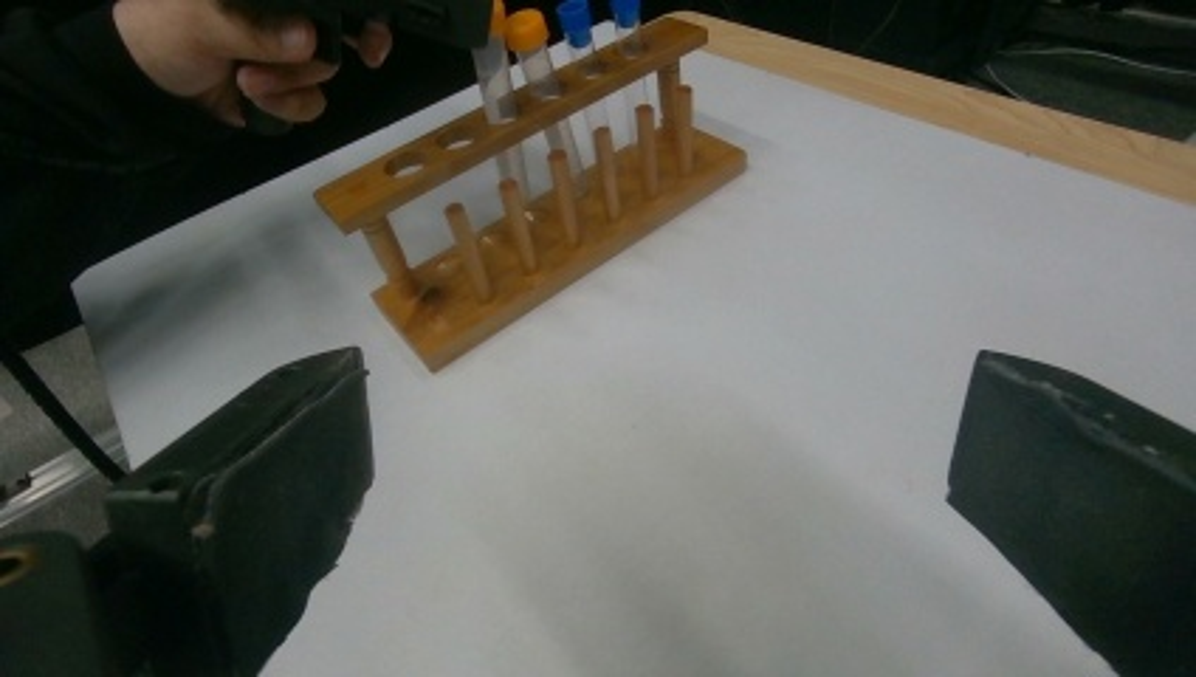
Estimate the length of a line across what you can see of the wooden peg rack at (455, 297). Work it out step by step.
Real span ≈ 19.7 cm
Edges: (388, 273), (693, 95)
Span in pixels = sqrt((693 - 388)^2 + (273 - 95)^2) = 353 px
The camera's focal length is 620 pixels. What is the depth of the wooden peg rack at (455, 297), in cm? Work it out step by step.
Distance = focal length * real span / span in pixels = 620 * 19.7 / 353 = 34.6 cm
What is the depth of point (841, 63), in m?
0.524
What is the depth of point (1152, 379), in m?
0.260
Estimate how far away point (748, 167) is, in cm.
40.5
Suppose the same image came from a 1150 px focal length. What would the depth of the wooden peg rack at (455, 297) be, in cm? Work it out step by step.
Distance = focal length * real span / span in pixels = 1150 * 19.7 / 353 = 64.2 cm
